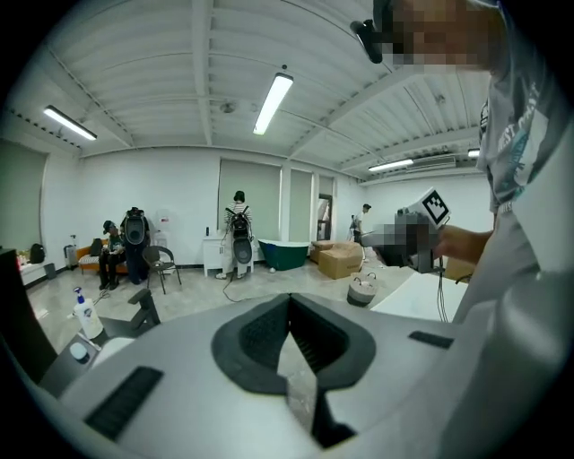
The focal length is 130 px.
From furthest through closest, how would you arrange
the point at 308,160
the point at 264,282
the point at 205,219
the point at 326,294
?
the point at 308,160
the point at 205,219
the point at 264,282
the point at 326,294

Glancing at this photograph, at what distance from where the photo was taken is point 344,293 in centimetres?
194.6

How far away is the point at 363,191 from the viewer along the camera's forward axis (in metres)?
4.539

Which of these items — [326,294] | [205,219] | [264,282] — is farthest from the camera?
[205,219]

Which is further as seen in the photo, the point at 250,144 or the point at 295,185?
the point at 295,185

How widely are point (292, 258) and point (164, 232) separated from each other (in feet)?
8.778

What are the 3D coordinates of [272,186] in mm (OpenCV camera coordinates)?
(-396, -1072, 3282)

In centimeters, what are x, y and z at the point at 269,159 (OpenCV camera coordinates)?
(-45.6, -172.1, 309.9)

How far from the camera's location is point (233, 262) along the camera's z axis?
2.379m

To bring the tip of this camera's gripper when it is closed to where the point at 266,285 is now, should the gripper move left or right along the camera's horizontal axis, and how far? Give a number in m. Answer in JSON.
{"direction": "left", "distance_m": 0.366}

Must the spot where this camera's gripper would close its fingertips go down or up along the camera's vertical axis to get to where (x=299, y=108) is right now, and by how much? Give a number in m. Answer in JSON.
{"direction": "up", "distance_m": 1.877}

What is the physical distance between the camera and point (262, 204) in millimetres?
3223

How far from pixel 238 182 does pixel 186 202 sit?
1.201 metres

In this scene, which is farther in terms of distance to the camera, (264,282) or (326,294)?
(264,282)

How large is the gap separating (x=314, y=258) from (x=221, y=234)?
2.288 metres

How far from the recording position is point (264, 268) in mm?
2890

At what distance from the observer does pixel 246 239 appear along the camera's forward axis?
217.0 centimetres

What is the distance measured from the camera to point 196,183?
2.464m

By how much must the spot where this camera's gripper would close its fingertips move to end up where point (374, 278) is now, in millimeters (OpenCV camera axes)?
(1175, 629, 1494)

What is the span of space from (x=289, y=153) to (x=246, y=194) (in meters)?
1.440

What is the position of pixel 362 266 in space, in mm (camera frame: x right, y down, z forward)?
(1878, 959, 3075)

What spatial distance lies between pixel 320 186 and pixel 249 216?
2549 mm

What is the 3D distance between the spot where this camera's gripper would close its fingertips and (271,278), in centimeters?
250.6

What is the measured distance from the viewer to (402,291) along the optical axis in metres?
0.956

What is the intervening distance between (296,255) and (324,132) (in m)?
2.486

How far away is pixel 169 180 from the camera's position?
7.122ft
